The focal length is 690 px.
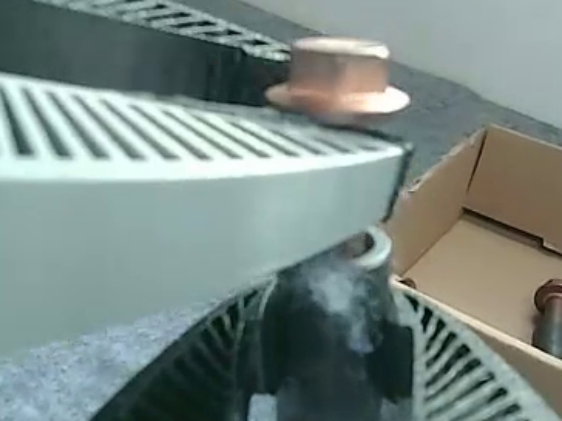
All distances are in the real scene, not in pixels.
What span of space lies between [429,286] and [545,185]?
0.278ft

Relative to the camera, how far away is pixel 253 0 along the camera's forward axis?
2.248 feet

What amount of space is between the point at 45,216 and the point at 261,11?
636 mm

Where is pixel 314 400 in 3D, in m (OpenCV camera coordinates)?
(0.005, 0.030, 0.113)

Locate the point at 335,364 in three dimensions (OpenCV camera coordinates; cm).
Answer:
(0.9, 2.4, 11.0)

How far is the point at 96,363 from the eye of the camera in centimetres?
29.4

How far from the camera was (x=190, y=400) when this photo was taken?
0.316 feet

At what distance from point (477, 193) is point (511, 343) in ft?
0.511

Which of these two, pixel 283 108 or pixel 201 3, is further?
pixel 201 3

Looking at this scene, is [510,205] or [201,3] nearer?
[510,205]

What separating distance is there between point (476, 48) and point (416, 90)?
57 mm

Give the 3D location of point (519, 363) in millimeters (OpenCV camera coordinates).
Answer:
(81, 52, 233)

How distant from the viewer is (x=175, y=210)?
67mm

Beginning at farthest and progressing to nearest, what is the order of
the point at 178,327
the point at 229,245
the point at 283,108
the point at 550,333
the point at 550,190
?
the point at 550,190 → the point at 178,327 → the point at 550,333 → the point at 283,108 → the point at 229,245

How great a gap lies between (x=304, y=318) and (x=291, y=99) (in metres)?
0.034

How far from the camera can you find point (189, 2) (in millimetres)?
673

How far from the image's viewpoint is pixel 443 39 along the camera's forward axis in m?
0.538

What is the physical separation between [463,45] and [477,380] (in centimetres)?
46.9

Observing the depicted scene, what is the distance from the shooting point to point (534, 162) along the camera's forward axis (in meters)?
0.353

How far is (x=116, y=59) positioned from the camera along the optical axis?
4.03 inches

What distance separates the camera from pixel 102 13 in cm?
10.0

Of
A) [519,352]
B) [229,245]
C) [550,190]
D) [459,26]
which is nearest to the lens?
[229,245]

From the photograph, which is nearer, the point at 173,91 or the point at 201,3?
the point at 173,91
